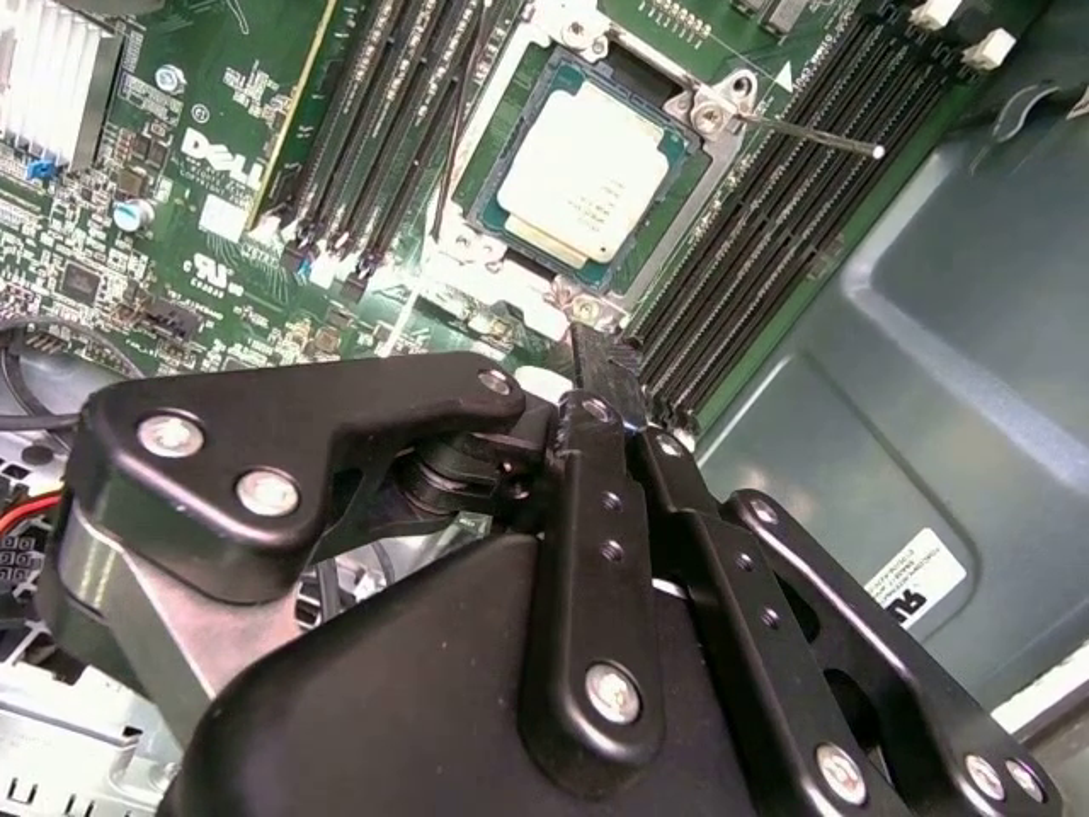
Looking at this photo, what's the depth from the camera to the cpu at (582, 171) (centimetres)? 20.4cm
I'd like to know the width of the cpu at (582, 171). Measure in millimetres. 43mm
